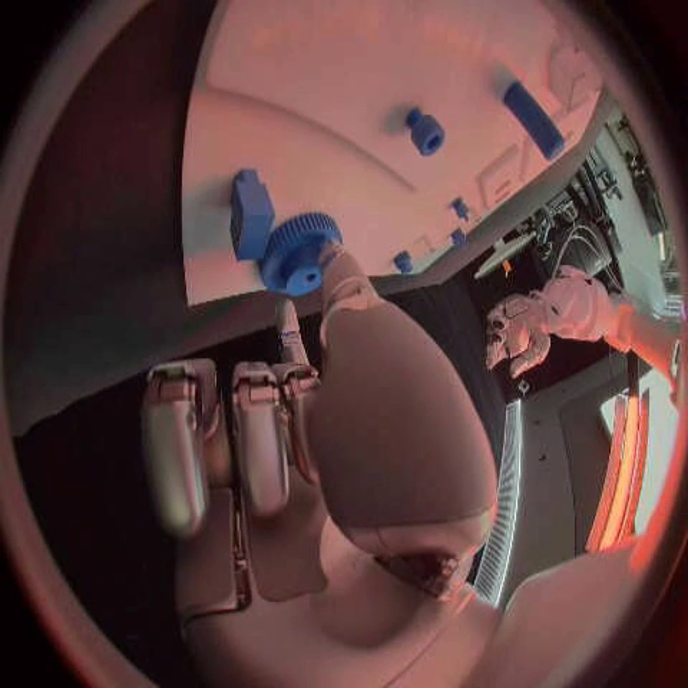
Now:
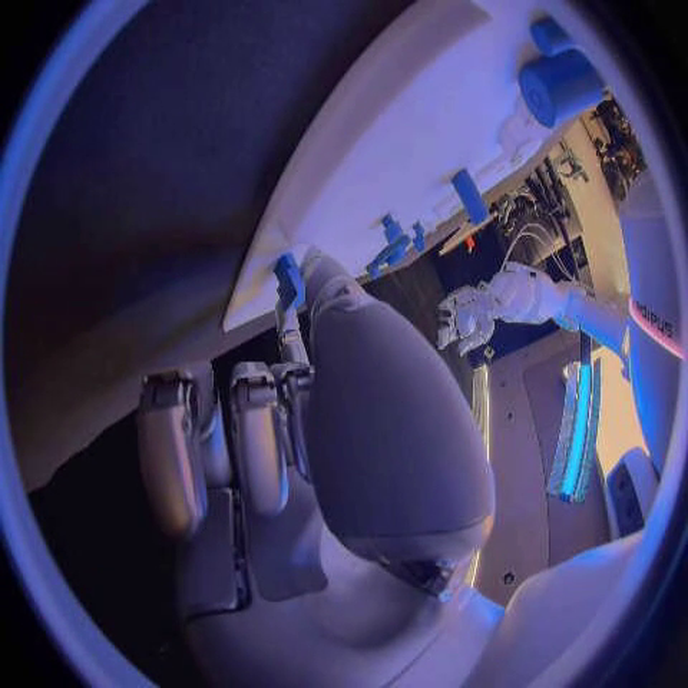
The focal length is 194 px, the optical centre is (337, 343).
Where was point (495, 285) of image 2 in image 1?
[549, 293]
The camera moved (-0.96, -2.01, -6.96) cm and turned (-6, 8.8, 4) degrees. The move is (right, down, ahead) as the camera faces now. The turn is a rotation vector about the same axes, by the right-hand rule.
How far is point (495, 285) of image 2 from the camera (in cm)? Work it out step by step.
In image 1: (549, 293)
Lens distortion: too large to triangulate
Estimated depth ~ 33.5 cm
